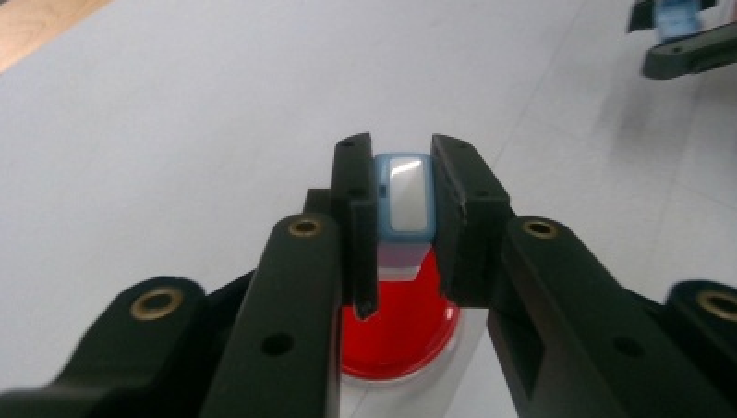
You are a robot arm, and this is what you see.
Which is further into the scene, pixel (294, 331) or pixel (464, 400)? pixel (464, 400)
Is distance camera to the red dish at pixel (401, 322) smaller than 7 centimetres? no
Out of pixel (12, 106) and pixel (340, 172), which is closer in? pixel (340, 172)
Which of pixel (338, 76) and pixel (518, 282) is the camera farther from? pixel (338, 76)
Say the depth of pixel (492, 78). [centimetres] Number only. 26.1
